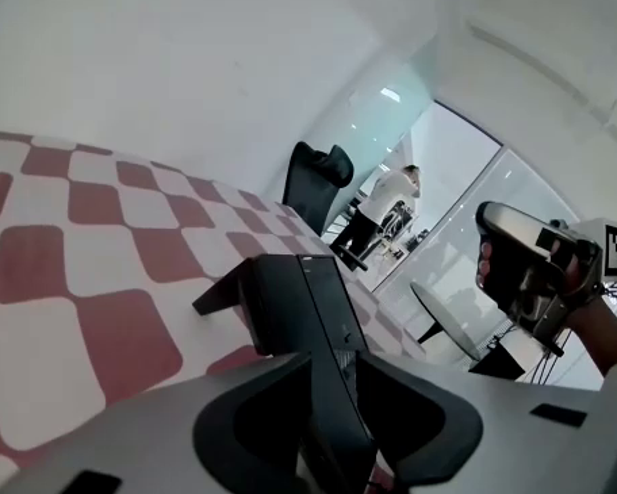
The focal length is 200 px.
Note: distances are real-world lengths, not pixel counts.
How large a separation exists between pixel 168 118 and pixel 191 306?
852 millimetres

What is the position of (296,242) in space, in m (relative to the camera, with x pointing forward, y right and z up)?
(0.429, -0.024, 0.008)

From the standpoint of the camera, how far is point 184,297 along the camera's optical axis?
16.5 centimetres

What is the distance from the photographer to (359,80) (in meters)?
1.026

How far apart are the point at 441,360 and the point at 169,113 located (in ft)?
8.877

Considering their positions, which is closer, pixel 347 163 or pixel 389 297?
pixel 347 163

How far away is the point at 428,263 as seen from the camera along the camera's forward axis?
5.449ft

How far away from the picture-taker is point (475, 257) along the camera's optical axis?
4.758ft

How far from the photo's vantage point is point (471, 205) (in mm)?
1448

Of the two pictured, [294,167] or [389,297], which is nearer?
[294,167]

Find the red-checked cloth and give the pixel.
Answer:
(50, 298)

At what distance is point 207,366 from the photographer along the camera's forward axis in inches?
5.20

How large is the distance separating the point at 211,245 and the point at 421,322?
2003 millimetres

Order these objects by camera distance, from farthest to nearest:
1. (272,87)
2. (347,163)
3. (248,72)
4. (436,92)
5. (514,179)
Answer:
(436,92) > (514,179) > (347,163) > (272,87) > (248,72)

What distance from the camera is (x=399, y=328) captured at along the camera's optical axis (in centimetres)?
44.3

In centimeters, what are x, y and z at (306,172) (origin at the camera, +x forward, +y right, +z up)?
(93.8, -1.3, 35.1)

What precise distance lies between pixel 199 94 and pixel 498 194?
2.188 m

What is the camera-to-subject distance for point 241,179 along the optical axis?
110.9 centimetres
